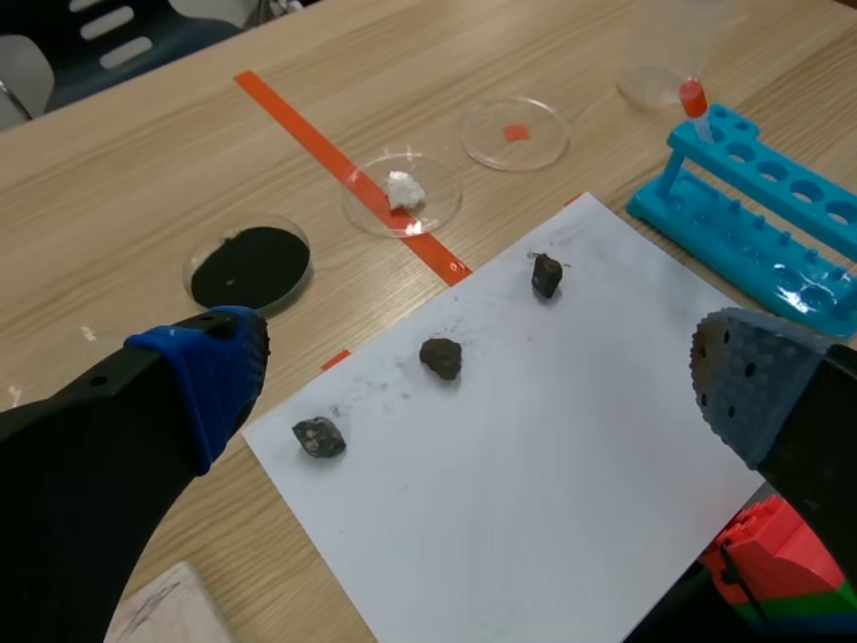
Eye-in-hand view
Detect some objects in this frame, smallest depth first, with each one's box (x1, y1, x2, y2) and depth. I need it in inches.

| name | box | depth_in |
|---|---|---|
| red plastic block | [700, 496, 845, 604] | 9.1 |
| dark rock | [293, 417, 347, 458] | 11.1 |
| test tube | [679, 78, 714, 143] | 11.2 |
| white paper sheet | [245, 194, 761, 643] | 11.6 |
| dark rock | [419, 338, 462, 382] | 12.3 |
| dark rock | [532, 253, 562, 299] | 13.3 |
| blue test tube rack | [627, 104, 857, 338] | 13.4 |
| petri dish | [182, 216, 312, 316] | 14.5 |
| white cotton piece | [386, 171, 426, 209] | 15.3 |
| petri dish | [341, 151, 462, 237] | 16.2 |
| clear plastic cup | [617, 0, 735, 109] | 16.5 |
| petri dish | [459, 96, 569, 171] | 17.4 |
| red plastic block | [503, 123, 530, 142] | 17.4 |
| dark chair | [0, 0, 241, 111] | 35.3 |

